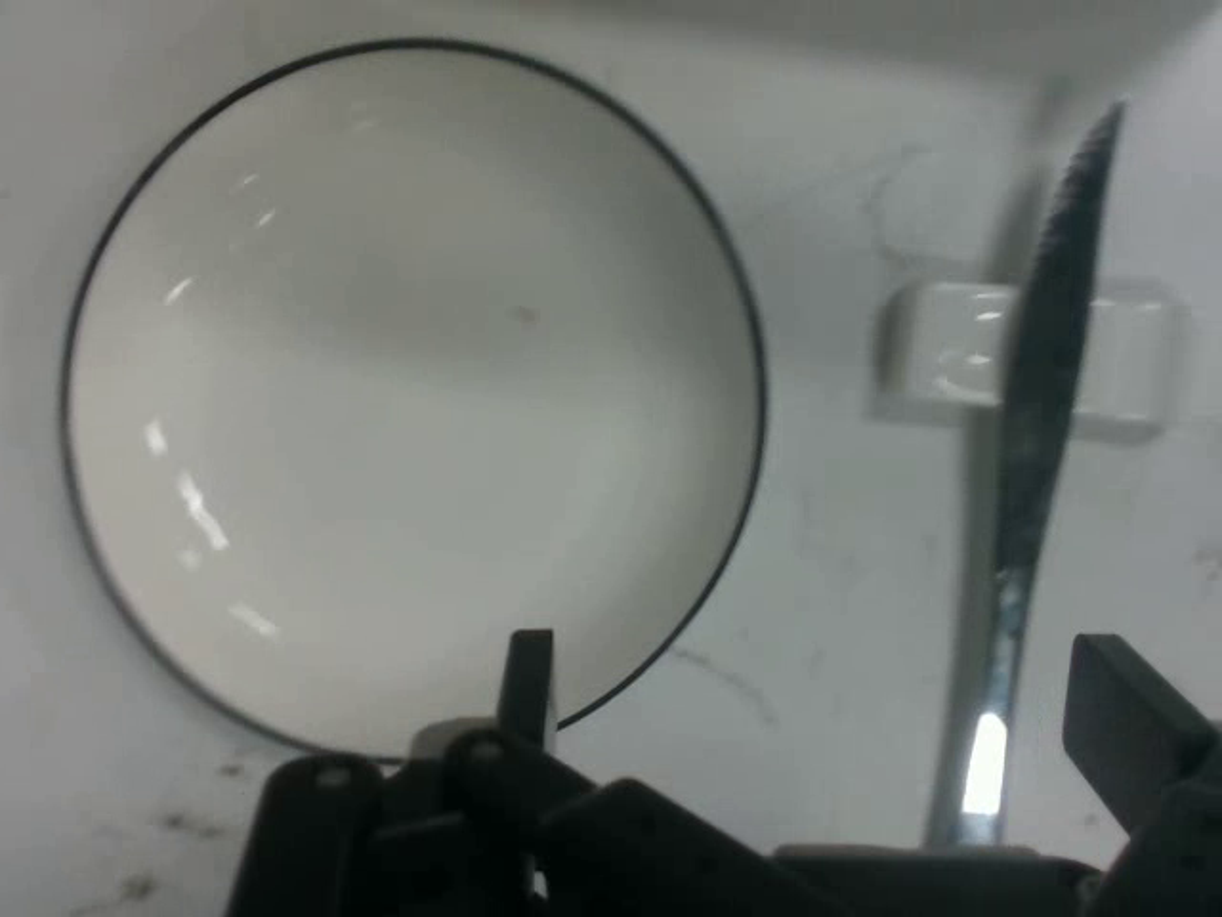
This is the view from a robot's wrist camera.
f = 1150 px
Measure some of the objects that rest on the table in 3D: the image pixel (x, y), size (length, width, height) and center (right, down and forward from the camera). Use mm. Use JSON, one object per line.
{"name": "white plate", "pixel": [400, 360], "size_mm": [174, 167, 24], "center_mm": [-52, -16, 299]}

